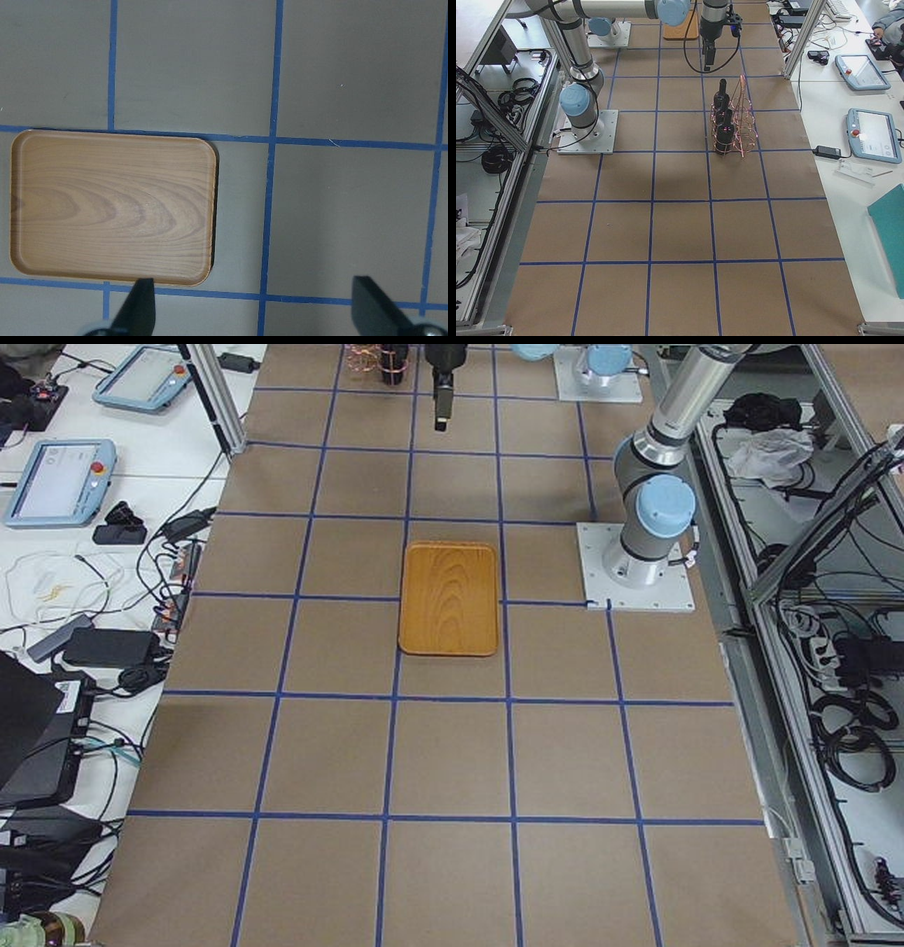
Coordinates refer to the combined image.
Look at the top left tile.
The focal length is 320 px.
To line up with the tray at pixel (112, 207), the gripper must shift left.
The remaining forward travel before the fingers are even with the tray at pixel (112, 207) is 13 inches.
